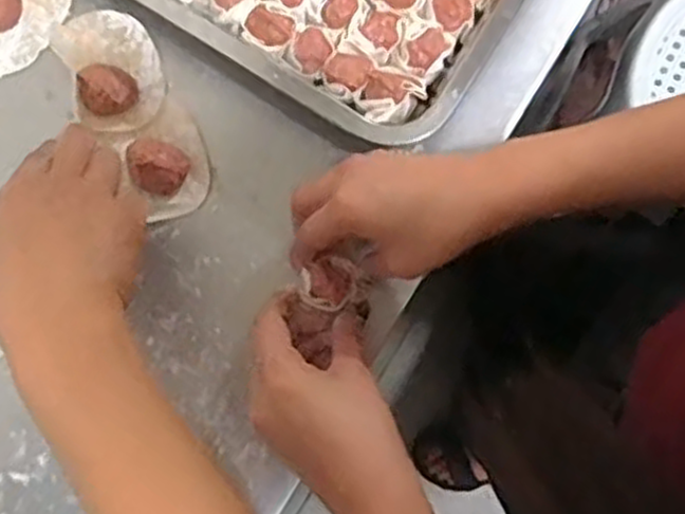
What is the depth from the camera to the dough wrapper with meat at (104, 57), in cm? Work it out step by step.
Opposite edges: (91, 10), (134, 130)
Real size across the line of sight: about 8.2 cm
Size in the image = sqrt((134 - 91)^2 + (130 - 10)^2) = 127 px
Focal length: about 820 px
Distance = focal length * real size / size in the image = 820 * 8.2 / 127 = 52.9 cm
